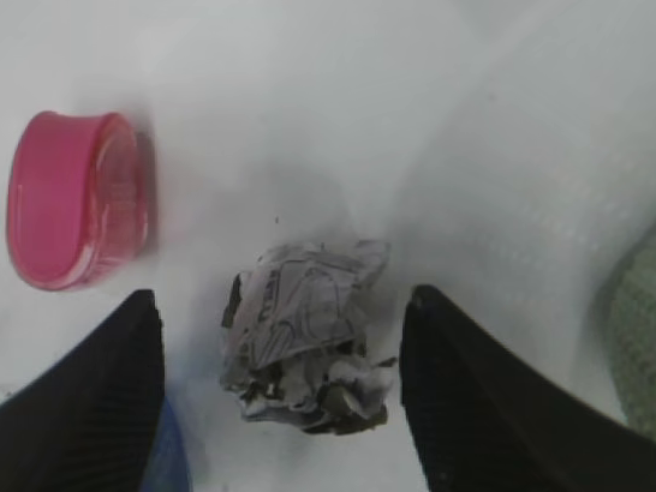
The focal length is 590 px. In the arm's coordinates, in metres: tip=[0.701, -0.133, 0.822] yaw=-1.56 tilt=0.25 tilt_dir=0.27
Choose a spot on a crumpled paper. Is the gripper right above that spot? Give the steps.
Crumpled paper: at (306, 336)
Going straight down, the gripper lands at: (280, 294)
Gap right in the image ≈ 0.006 m
Gap up in the image ≈ -0.006 m
Image right, in the arm's axes = (cos(yaw), sin(yaw)) = (cos(-1.56), sin(-1.56)) = (0.011, -1.000)
Image up, in the arm's axes = (-sin(yaw), cos(yaw)) = (1.000, 0.011)
Move = gap right × image right + gap up × image up = 0.006 × (0.011, -1.000) + (-0.006) × (1.000, 0.011) = (-0.006, -0.006) m
New position = tip + move = (0.701, -0.133) + (-0.006, -0.006) = (0.695, -0.139) m
Distance to move = √((-0.006)² + (-0.006)²) = 0.008 m
Lined up (within 0.02 m)? 0.008 < 0.02, so yes
